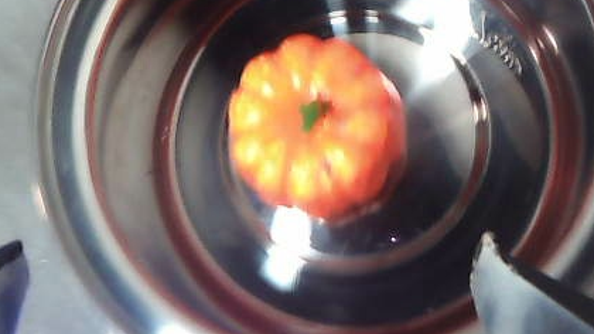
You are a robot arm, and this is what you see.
What distance separates the orange pumpkin @ 314,126 from the camera?
Options: 26.2 centimeters | 53.2 centimeters | 108.3 centimeters
Answer:
26.2 centimeters
